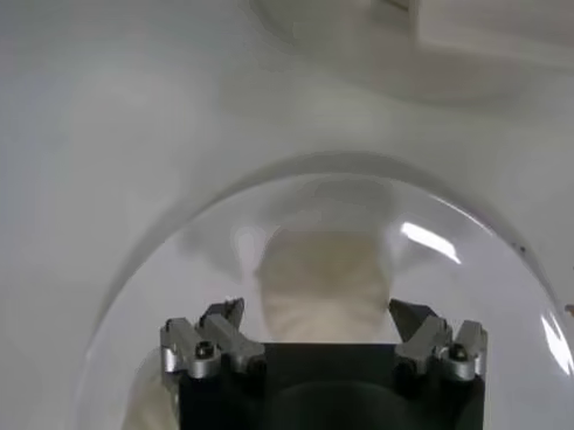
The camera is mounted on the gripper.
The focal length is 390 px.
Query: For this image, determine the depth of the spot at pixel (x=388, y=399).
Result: about 133 mm
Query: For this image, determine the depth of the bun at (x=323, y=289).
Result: about 257 mm
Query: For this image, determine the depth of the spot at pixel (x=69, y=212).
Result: about 261 mm
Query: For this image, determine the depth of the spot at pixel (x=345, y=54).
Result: about 285 mm
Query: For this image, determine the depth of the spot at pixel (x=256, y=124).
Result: about 275 mm
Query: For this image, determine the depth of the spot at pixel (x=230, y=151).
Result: about 272 mm
